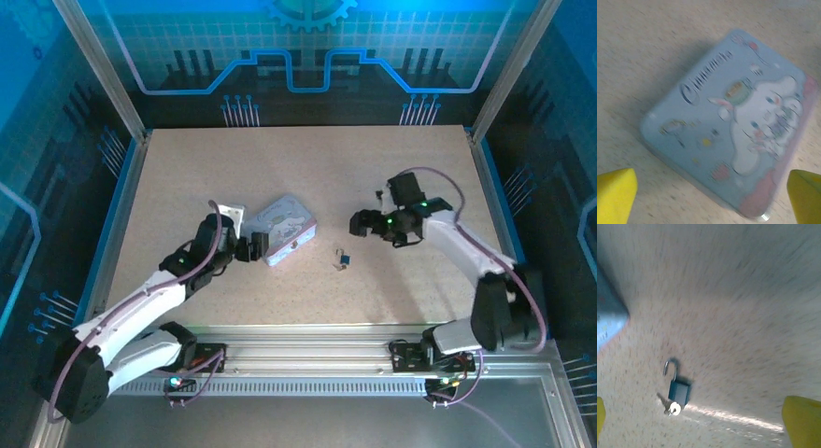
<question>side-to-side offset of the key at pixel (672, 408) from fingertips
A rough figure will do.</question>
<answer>left by 2 centimetres</answer>
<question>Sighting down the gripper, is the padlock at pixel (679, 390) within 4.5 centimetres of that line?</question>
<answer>no</answer>
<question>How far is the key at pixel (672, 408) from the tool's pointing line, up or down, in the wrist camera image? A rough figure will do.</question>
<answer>down by 11 centimetres</answer>
